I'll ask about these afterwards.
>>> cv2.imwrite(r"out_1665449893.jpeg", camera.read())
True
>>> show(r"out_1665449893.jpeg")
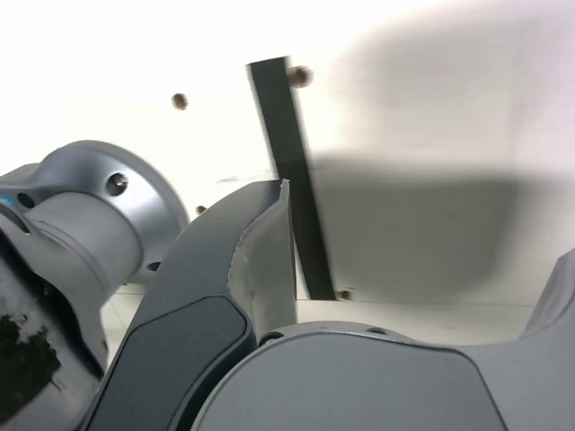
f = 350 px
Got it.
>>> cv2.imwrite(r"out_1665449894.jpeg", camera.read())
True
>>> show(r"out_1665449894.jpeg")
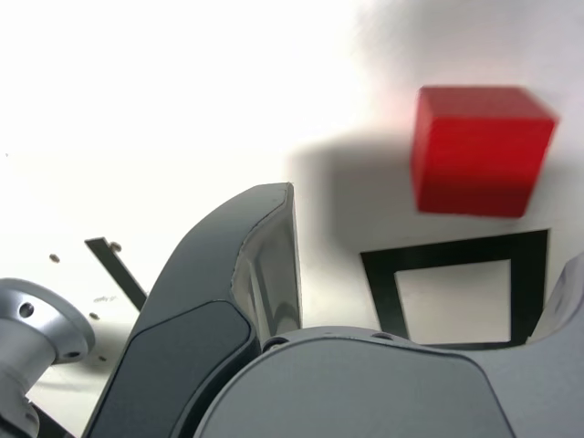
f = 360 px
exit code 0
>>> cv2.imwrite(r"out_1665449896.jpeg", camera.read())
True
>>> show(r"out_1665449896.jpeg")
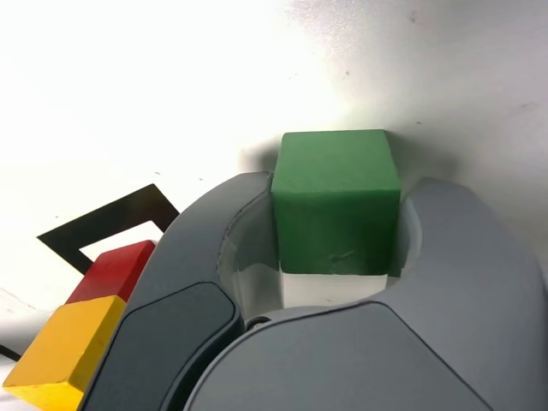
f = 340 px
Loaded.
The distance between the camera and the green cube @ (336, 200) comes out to 3.9 in.
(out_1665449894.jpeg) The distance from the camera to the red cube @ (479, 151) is 4.9 in.
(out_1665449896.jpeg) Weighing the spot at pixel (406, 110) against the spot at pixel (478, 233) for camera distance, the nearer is the spot at pixel (478, 233).
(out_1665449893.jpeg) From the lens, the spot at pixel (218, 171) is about 7.8 in away.
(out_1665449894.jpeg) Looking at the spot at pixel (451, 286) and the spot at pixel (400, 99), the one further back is the spot at pixel (451, 286).
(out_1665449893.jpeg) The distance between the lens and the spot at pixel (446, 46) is 5.5 in.
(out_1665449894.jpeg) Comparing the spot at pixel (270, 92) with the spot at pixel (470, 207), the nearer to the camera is the spot at pixel (470, 207).
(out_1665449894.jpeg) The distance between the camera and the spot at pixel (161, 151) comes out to 7.9 in.
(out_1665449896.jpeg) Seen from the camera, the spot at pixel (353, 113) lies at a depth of 5.0 in.
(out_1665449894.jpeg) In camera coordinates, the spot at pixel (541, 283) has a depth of 7.8 in.
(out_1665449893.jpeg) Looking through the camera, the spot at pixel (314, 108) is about 6.5 in away.
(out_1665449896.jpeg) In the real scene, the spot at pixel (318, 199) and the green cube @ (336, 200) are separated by 0.2 in, point to point.
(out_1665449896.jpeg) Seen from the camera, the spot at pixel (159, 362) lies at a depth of 2.4 in.
